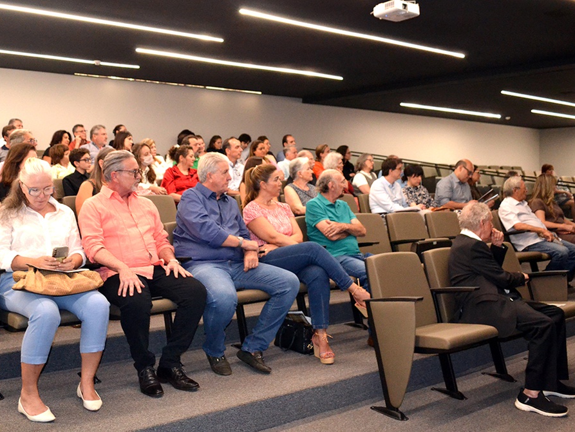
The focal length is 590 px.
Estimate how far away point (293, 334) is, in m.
3.588
